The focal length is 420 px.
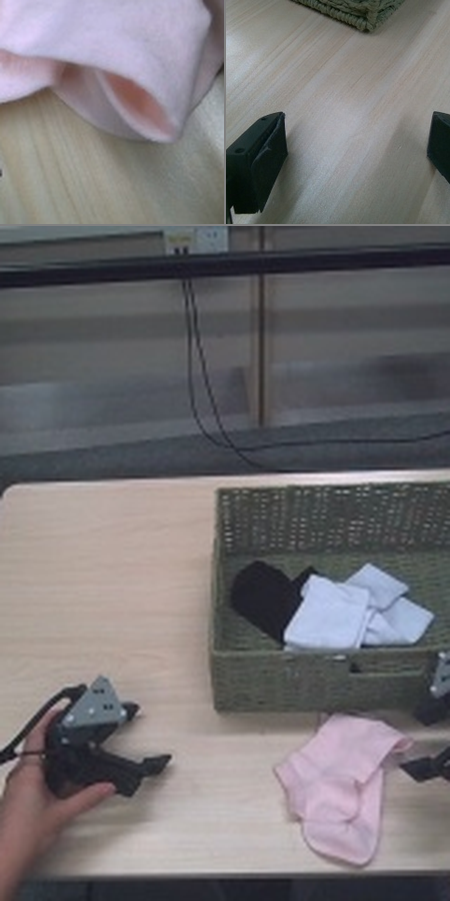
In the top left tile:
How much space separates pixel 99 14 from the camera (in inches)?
4.96

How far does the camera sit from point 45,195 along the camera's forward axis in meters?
0.145

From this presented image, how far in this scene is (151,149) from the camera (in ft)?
0.477

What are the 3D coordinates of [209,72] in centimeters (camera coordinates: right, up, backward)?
(3.4, 1.4, -14.8)

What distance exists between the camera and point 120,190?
0.469 feet

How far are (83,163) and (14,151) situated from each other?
26 millimetres

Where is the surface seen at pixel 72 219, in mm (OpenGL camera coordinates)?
(-14, -36, -142)

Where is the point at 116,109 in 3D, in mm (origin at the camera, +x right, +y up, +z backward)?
(1, 1, -122)

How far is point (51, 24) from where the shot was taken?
5.22 inches

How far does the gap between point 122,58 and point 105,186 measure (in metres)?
0.050

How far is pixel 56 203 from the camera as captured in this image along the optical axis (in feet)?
0.471

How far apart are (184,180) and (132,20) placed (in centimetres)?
5.6

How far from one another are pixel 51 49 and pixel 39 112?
0.113 ft

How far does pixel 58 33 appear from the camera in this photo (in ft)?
0.420

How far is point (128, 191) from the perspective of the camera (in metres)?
0.143

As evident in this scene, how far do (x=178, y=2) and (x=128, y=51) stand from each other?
25 mm

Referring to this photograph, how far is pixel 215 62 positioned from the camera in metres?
0.149
